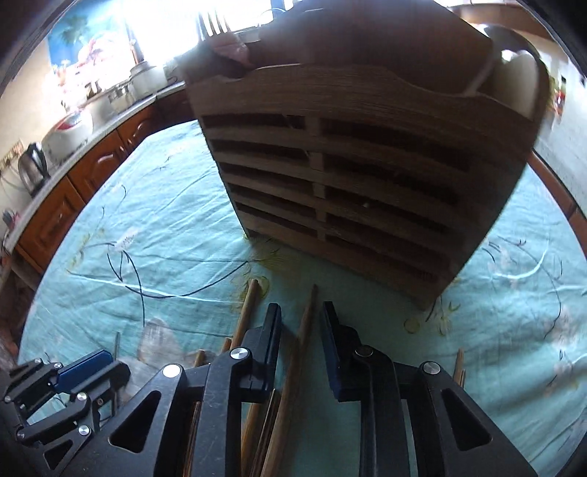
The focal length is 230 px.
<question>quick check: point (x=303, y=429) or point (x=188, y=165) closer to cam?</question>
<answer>Point (x=303, y=429).</answer>
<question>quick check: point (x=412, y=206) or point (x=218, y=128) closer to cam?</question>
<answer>Point (x=412, y=206).</answer>
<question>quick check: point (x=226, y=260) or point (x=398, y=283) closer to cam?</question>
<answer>Point (x=398, y=283).</answer>
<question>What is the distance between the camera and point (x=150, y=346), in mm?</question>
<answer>About 119 mm.</answer>
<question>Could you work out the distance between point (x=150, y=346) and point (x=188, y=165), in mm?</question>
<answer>About 229 mm.</answer>
